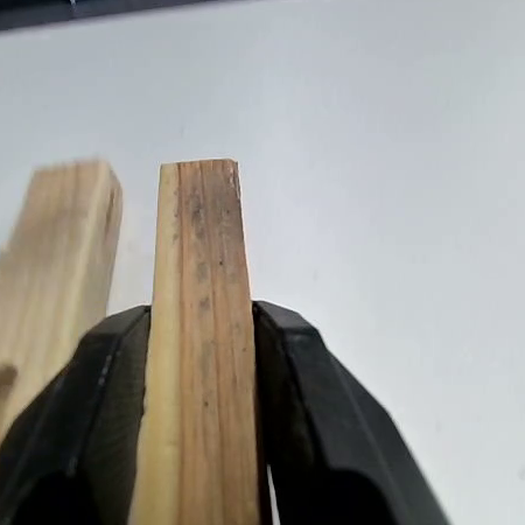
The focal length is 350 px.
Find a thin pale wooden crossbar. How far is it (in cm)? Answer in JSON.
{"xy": [198, 228], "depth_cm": 11.3}
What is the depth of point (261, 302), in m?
0.096
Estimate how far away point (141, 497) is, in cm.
7.2
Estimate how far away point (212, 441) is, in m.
0.076
